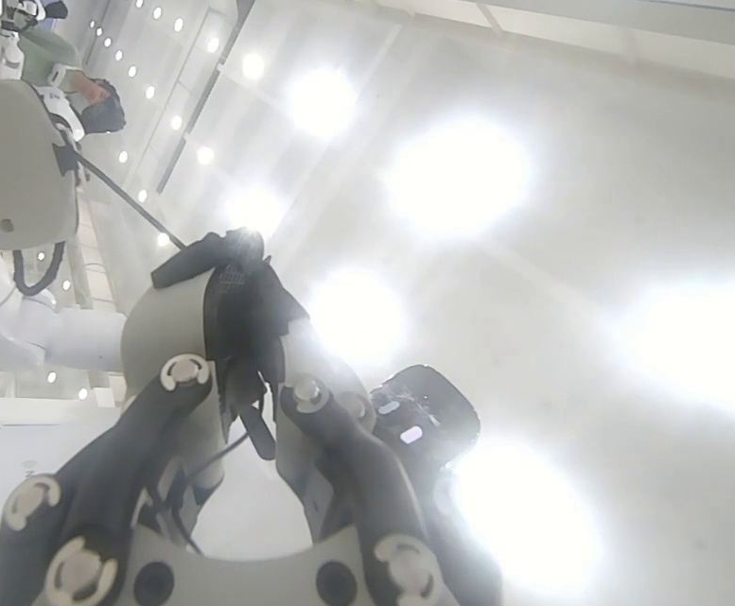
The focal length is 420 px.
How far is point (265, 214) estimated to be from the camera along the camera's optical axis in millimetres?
5196

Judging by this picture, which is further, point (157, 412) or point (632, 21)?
point (632, 21)

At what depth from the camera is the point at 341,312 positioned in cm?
485.7

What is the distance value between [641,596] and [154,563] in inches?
164.62

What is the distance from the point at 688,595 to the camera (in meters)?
3.33

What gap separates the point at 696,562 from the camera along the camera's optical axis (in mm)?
3296

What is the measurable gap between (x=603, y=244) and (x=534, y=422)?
1.34m

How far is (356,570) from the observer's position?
6.9 cm

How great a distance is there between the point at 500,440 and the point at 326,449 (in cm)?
383.1

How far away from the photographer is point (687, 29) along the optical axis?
120.51 inches

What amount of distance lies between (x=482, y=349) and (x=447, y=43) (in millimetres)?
3081

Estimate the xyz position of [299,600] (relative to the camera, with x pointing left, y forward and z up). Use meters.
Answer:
(0.011, 0.062, -0.043)

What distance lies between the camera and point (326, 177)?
16.198ft

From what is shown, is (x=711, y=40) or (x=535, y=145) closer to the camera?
(x=711, y=40)

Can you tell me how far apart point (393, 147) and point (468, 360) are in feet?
7.72

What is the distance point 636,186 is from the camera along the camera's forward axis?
3.36 m

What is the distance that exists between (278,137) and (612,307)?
3.89m

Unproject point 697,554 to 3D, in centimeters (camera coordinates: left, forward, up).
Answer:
(-189.5, 328.4, -152.0)

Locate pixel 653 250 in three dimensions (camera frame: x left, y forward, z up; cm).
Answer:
(-171.7, 326.9, 35.5)

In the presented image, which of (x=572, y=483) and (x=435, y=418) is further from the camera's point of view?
(x=572, y=483)

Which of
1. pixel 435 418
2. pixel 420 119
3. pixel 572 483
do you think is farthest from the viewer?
pixel 420 119

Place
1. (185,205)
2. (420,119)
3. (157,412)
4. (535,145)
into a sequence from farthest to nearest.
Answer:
(185,205), (420,119), (535,145), (157,412)

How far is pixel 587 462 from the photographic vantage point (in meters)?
3.40
